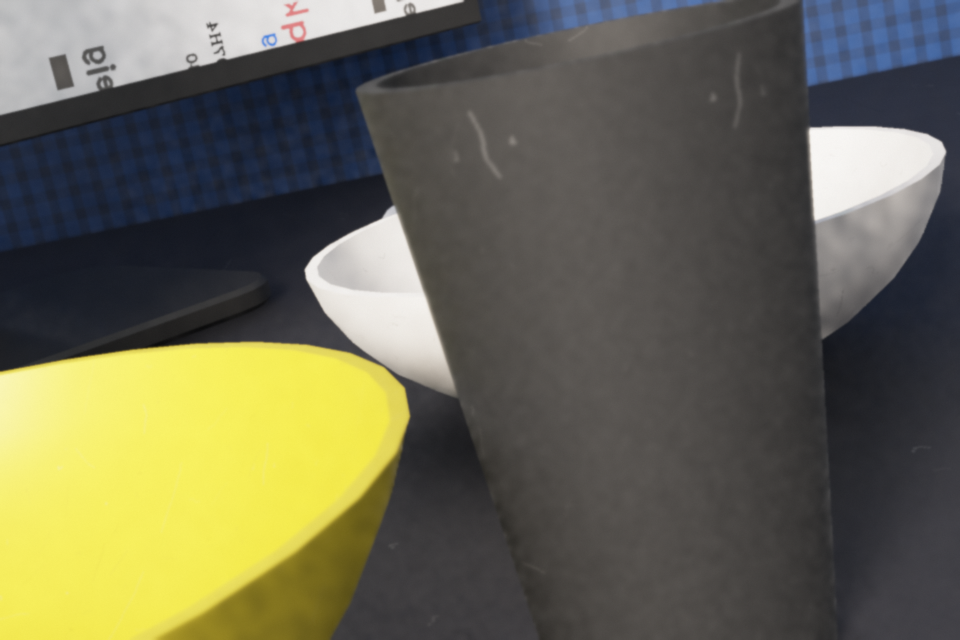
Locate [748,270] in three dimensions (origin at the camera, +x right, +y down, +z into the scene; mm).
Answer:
(37, -7, 211)

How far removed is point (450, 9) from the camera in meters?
0.74

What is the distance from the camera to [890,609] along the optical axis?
250 mm

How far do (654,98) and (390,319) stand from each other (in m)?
0.16

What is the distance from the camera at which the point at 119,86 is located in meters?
0.63

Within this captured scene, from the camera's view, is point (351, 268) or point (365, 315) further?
point (351, 268)

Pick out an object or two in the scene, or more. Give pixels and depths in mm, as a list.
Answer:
- cup (632, 312): 208 mm

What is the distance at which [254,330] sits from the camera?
0.56m

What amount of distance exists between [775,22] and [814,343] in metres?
0.05

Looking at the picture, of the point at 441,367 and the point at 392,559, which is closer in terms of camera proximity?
the point at 392,559

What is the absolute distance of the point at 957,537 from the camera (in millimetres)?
271

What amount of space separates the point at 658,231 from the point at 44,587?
0.515 ft

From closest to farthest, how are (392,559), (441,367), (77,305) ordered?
(392,559), (441,367), (77,305)

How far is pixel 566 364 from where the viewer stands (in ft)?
0.70

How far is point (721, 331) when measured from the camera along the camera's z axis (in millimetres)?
211

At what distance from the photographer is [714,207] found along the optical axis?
0.676ft

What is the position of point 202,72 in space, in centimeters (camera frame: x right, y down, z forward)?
(-11.7, -10.5, 65.6)

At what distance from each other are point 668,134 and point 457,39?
2.264 feet
